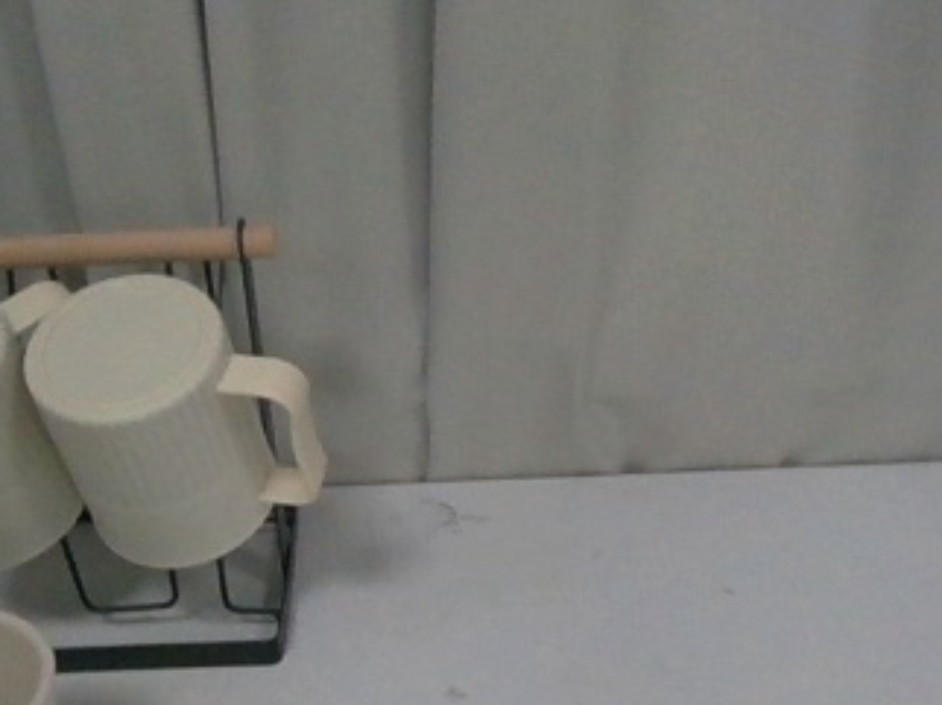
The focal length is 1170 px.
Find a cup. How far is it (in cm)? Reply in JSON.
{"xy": [141, 381], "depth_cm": 42.0}
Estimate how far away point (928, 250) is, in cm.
56.3
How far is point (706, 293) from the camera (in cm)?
57.7
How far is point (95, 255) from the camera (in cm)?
48.0
